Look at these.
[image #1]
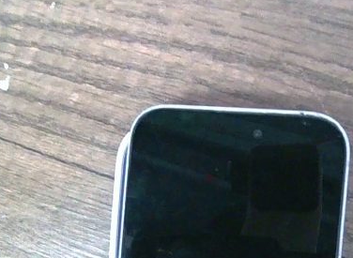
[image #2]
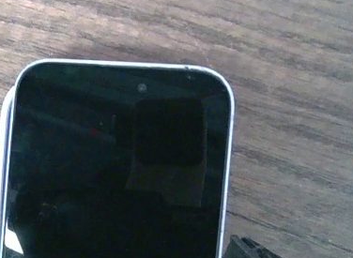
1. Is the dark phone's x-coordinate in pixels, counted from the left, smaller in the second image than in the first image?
Yes.
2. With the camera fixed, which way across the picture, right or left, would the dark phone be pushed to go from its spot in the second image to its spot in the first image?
Right.
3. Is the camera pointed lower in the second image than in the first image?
Yes.
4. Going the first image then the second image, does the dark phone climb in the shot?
Yes.
